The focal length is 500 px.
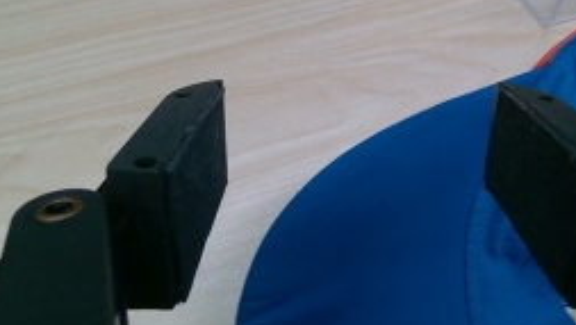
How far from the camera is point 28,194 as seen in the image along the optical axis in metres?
0.19

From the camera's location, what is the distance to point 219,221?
0.594ft

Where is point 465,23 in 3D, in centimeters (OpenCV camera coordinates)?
(8.4, -6.5, 22.3)

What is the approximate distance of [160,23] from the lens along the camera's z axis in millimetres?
240

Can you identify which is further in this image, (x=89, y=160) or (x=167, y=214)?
(x=89, y=160)

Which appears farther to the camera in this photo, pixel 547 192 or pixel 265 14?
pixel 265 14

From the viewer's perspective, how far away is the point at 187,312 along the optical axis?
6.50 inches

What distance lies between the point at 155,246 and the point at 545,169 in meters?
0.07

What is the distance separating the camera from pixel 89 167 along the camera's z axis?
199 millimetres

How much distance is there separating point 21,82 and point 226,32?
93 mm

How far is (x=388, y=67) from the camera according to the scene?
0.21 m

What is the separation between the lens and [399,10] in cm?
23.1

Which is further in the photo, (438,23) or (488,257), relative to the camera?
(438,23)

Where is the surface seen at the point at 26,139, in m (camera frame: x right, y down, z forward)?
(-0.106, -0.010, 0.209)

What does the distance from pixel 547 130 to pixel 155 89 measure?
17.1cm

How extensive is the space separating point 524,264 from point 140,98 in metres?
0.16

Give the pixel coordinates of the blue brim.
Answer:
(381, 280)

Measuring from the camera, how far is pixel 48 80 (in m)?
0.23
